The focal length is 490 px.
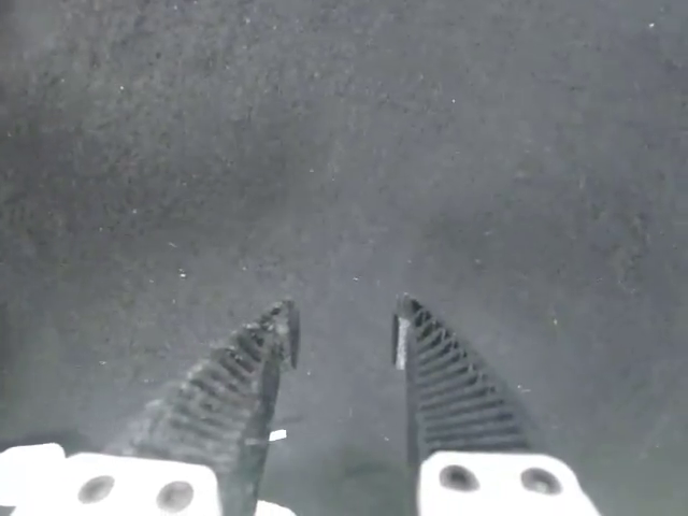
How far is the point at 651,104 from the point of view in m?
0.192

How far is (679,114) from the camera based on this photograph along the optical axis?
19.3 centimetres

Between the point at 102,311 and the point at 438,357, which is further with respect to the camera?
the point at 102,311

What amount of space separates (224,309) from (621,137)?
0.173 metres

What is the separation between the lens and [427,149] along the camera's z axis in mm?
191

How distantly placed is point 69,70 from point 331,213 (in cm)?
11.0

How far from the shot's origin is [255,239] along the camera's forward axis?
19.5cm

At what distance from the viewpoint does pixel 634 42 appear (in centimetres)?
18.7

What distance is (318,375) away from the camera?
0.207 m

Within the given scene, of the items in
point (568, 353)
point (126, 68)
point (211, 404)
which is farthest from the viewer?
point (568, 353)

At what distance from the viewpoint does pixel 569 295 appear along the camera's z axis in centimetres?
20.5

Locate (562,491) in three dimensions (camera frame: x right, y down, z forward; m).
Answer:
(0.033, 0.036, 0.073)

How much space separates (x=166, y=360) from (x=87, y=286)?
43mm

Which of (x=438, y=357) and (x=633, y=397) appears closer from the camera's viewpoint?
(x=438, y=357)

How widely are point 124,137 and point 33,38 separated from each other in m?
0.046

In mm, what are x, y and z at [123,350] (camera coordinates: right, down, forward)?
(-89, 41, 201)

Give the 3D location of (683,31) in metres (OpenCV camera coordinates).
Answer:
(0.133, -0.085, 0.187)

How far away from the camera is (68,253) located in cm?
19.2

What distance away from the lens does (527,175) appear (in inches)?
7.67

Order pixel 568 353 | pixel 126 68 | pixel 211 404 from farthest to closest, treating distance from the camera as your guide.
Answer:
1. pixel 568 353
2. pixel 126 68
3. pixel 211 404

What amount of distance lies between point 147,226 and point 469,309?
13.5 centimetres

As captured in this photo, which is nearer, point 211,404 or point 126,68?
point 211,404
